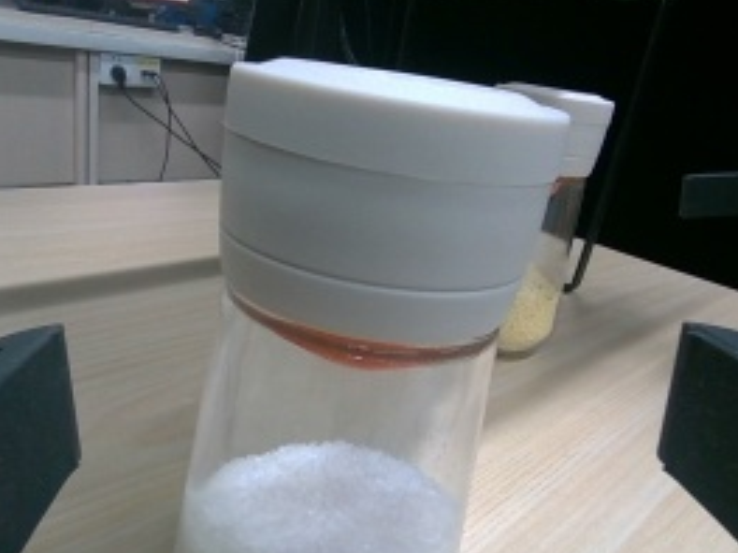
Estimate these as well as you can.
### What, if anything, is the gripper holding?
The gripper is not holding anything, as its jaws are apart with a visible gap on either side of the nearest container.

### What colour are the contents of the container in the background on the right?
The contents of that container are pale yellow.

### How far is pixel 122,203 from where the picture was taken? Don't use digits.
Five hundred ninety-five millimetres.

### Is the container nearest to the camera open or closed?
The container nearest to the camera is closed with a lid.

